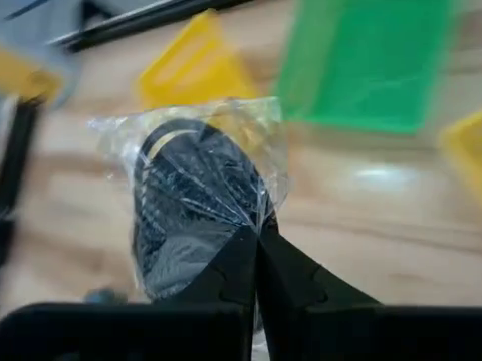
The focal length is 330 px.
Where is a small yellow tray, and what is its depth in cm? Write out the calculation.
Location: (196, 75)
Opposite edges: (142, 102), (233, 52)
Apparent span = √((233 - 142)² + (102 - 52)²) = 104 px
Real span ≈ 11.4 cm
Distance from the camera = focal length × real span / apparent span = 330 × 11.4 / 104 = 36.2 cm
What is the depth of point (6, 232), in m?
0.603
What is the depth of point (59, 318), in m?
0.035
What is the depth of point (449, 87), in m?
0.247
